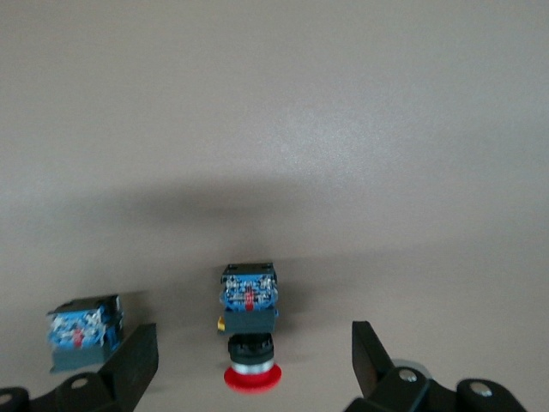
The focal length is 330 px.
Query: Homework: in the wrist camera image, how far above or below the gripper axis is the red button @ 253,379 (centimeters)? No need to be exact.
Result: 6 down
Query: Checking: how far is the red button @ 253,379 from my camera right now (centimeters)? No need to be exact. Digits only.
Result: 21
